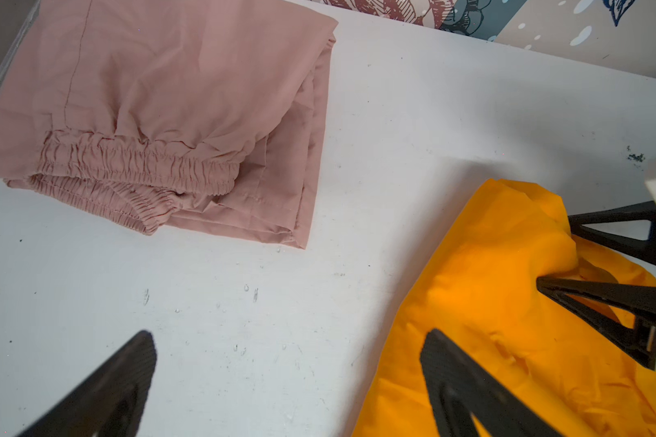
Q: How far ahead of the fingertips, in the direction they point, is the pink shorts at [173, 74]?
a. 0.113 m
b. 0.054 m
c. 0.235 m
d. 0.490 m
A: c
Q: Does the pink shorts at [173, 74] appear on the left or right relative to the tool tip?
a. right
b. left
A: b
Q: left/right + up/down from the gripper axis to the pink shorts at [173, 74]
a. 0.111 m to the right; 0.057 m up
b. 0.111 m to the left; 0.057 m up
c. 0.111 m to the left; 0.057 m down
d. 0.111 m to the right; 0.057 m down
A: b
